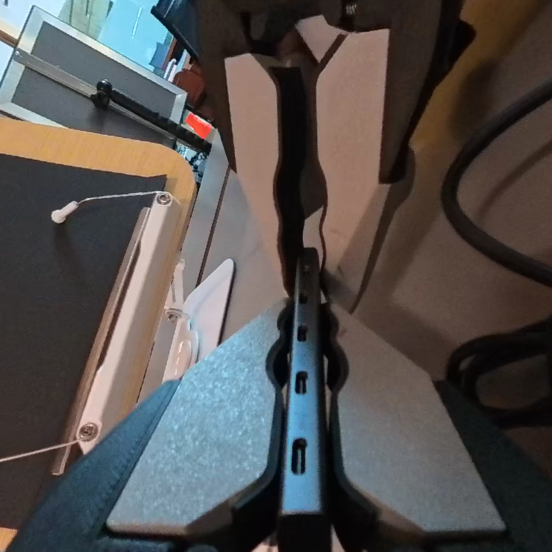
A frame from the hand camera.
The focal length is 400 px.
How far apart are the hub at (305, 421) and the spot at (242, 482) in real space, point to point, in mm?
The distance is about 17 millimeters.

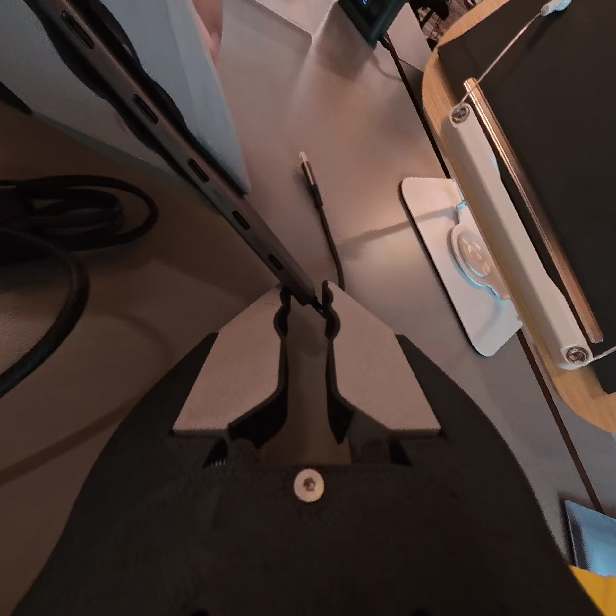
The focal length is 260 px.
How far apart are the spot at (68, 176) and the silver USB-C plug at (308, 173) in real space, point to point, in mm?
The distance is about 157 millimeters.

